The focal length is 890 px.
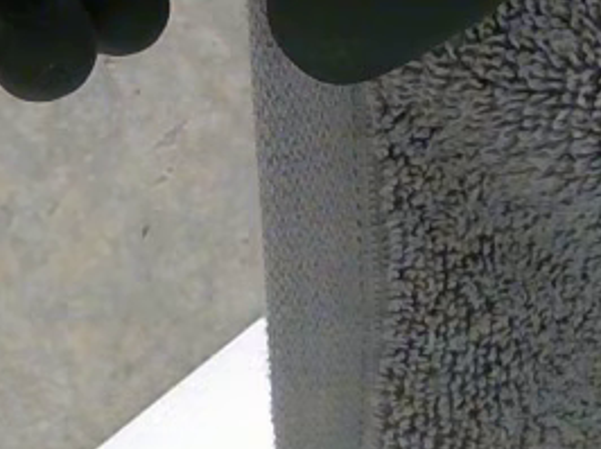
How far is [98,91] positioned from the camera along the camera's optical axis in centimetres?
59.6

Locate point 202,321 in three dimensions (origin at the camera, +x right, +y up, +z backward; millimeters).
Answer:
(-70, -68, -637)

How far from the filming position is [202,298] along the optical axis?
635 millimetres

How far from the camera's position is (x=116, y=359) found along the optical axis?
62.1cm

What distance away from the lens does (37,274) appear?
59.7cm

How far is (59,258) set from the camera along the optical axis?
0.601 meters

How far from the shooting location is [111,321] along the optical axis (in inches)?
24.29

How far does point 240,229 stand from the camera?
0.639 meters

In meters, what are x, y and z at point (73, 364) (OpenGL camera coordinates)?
(-0.156, -0.097, -0.612)

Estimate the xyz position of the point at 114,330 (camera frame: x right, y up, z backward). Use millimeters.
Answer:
(-129, -74, -618)

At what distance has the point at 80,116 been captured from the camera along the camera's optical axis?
594 mm

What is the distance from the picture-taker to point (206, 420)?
56.4cm

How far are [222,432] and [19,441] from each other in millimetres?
162

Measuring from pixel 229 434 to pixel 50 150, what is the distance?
0.724 feet

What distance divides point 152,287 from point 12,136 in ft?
0.471
